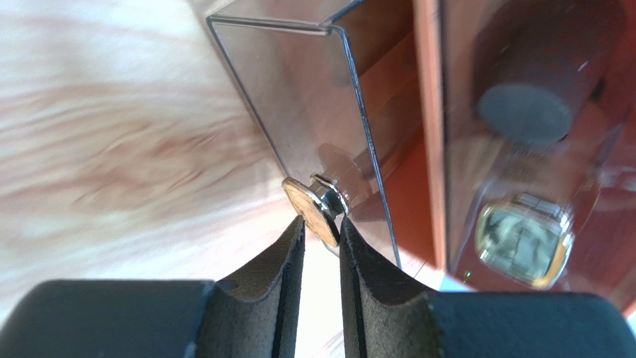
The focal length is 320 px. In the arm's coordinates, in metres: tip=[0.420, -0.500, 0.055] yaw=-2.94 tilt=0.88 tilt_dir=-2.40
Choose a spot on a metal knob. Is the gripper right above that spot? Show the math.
Metal knob: at (316, 211)
Spot straight below the gripper: (270, 194)
Offset right in the picture ≈ -0.010 m, after correcting for the viewing angle (in raw pixels, the point is right of the landing spot)
Offset up in the picture ≈ 0.013 m, after correcting for the viewing angle (in raw pixels, the point is below the landing spot)
Picture right, in the arm's axes = (cos(yaw), sin(yaw)) = (cos(-2.94), sin(-2.94)) = (-0.980, -0.200)
Picture up, in the arm's axes = (-sin(yaw), cos(yaw)) = (0.200, -0.980)
Move = offset right × picture right + offset up × picture up = -0.010 × (-0.980, -0.200) + 0.013 × (0.200, -0.980) = (0.012, -0.011) m
New position = tip + move = (0.420, -0.500) + (0.012, -0.011) = (0.432, -0.511) m
Length of the move = √(0.012² + (-0.011)²) = 0.016 m
Lined up (within 0.02 m)? 0.016 < 0.02, so yes
